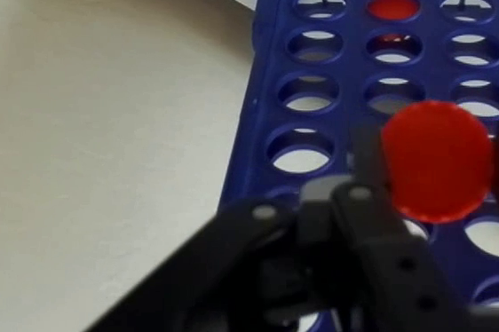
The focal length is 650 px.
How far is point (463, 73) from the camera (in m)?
0.270
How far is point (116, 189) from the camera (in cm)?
32.6
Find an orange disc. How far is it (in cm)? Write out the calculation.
Position in the image: (437, 143)
Edges: (429, 101), (451, 220)
Apparent size = sqrt((451 - 429)**2 + (220 - 101)**2) = 121 px
Real size ~ 3.0 cm
Depth = focal length * real size / apparent size = 650 * 3.0 / 121 = 16.1 cm
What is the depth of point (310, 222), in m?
0.125
